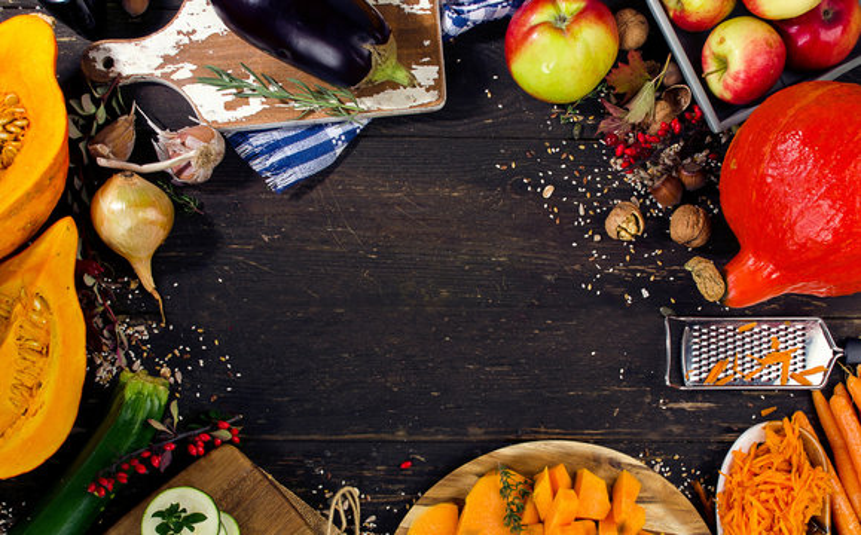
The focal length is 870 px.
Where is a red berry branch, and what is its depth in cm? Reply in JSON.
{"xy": [165, 451], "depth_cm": 68.8}
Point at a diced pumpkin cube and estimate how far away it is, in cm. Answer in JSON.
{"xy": [625, 495], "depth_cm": 70.4}
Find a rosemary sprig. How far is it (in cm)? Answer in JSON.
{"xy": [280, 92], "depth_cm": 68.2}
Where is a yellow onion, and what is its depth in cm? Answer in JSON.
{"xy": [134, 222], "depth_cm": 67.2}
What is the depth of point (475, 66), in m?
0.72
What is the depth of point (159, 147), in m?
0.70
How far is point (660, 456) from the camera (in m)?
0.75
